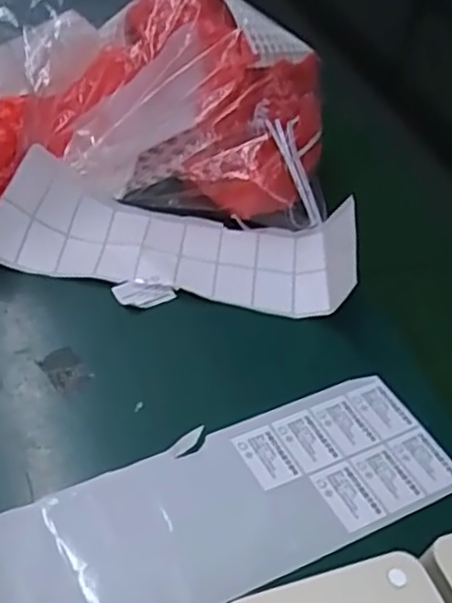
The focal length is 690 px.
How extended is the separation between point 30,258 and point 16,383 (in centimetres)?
11.4

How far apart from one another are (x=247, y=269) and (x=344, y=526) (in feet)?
0.701

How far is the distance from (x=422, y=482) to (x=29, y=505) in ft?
0.765

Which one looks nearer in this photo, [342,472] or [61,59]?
[342,472]

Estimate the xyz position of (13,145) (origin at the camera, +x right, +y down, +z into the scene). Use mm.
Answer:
(-155, -113, 494)

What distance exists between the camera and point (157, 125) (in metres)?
0.551

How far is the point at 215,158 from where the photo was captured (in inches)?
21.72

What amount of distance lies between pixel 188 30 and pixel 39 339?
0.877 feet

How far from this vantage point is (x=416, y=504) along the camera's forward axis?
0.415m

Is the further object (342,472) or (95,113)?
(95,113)

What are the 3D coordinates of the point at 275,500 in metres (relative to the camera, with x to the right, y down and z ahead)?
(0.029, 0.115, 0.401)

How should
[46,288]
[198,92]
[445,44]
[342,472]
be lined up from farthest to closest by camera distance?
1. [445,44]
2. [198,92]
3. [46,288]
4. [342,472]

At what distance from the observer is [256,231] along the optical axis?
0.565m

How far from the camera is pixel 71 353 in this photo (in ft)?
1.478

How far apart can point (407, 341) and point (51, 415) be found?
26.1cm

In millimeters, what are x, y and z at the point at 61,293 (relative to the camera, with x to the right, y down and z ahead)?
(-119, -6, 494)

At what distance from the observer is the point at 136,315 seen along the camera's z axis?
0.486 metres

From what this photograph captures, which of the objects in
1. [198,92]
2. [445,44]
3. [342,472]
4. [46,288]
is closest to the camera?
[342,472]

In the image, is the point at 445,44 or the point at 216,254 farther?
the point at 445,44

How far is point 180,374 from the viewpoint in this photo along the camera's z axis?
1.481 ft

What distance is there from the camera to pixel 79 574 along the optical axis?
0.345 metres

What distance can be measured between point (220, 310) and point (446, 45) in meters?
0.703

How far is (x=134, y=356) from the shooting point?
0.459 metres
